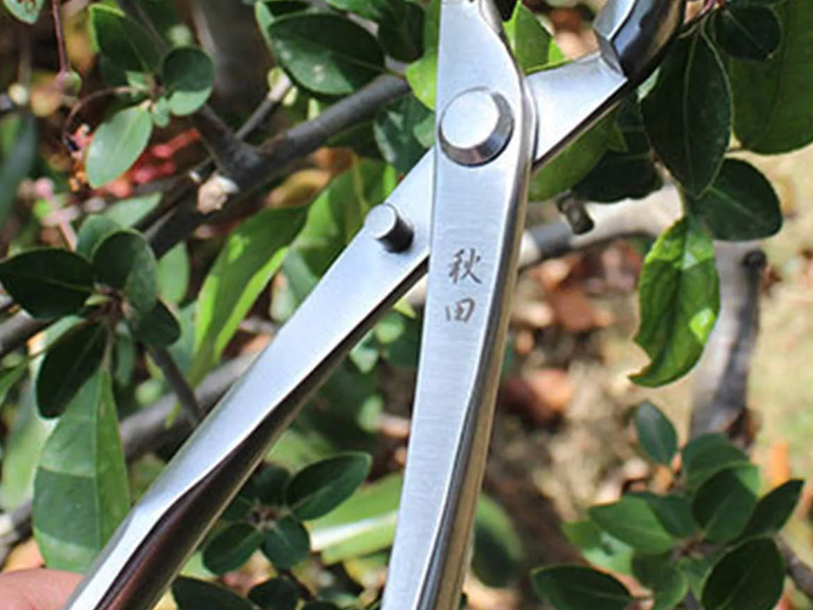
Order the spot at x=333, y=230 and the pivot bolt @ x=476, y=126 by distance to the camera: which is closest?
Should be the pivot bolt @ x=476, y=126.

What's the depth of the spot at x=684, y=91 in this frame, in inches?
It's 16.4 inches away.

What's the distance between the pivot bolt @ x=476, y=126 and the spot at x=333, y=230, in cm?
13.1 centimetres

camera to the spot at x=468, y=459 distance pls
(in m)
The depth is 0.376 metres.

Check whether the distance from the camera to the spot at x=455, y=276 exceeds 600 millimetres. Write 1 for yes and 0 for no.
0

